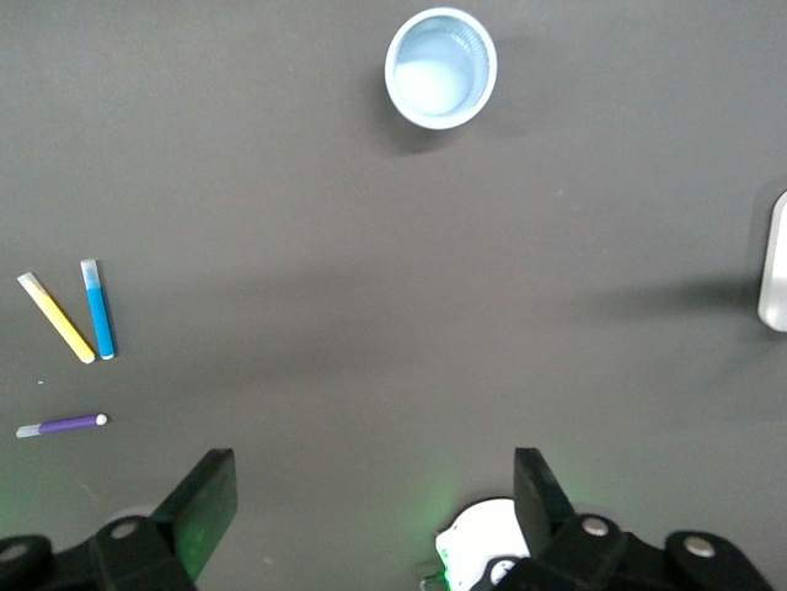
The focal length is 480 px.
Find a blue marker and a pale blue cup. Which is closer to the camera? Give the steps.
Blue marker: at (97, 309), depth ~ 58.4 cm
Pale blue cup: at (442, 69), depth ~ 46.9 cm
Comparison: 46.9 < 58.4
Closer to the camera: pale blue cup
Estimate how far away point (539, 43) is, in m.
0.46
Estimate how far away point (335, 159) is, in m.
0.51
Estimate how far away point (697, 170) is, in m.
0.50
